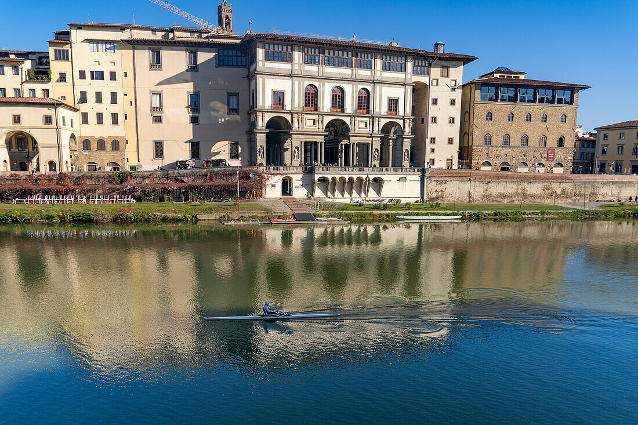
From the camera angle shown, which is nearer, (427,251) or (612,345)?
(612,345)

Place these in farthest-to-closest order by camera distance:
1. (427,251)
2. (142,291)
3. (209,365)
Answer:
(427,251) > (142,291) > (209,365)

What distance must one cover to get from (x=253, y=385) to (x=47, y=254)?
2699 cm

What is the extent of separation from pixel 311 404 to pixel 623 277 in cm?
2883

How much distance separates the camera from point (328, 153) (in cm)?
7138

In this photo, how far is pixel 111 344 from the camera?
61.9 feet

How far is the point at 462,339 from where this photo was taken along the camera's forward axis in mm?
20250

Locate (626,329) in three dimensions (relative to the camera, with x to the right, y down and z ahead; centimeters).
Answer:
(1701, 648, 2181)

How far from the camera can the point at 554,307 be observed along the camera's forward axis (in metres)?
24.3

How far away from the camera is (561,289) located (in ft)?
90.5

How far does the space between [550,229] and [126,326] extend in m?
50.8

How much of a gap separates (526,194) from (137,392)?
6739 centimetres

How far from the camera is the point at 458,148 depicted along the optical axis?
7056 centimetres

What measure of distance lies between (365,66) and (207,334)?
51.3 metres

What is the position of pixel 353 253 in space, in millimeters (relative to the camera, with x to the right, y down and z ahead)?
(3174, 3734, 36281)

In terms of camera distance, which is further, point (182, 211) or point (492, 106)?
point (492, 106)

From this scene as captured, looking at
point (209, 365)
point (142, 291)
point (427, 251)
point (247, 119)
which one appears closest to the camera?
point (209, 365)

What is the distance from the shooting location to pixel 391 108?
2469 inches

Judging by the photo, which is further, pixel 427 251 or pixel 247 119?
pixel 247 119

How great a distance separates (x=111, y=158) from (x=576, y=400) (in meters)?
64.6

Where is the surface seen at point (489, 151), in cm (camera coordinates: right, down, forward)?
(3018, -1080, 6994)

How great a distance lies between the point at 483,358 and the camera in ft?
61.1

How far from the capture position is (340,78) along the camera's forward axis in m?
59.3
